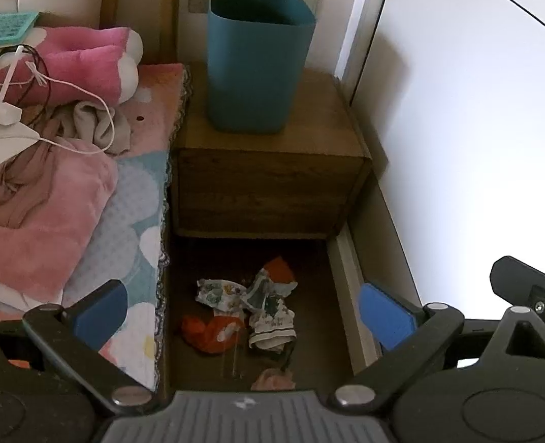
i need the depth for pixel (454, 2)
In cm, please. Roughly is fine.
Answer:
61 cm
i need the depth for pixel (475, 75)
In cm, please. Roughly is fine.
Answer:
59 cm
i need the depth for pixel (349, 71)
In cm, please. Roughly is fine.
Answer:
105 cm
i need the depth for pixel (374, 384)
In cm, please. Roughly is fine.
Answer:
7 cm
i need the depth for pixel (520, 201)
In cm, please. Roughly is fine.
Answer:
51 cm
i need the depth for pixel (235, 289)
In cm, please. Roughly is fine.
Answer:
104 cm
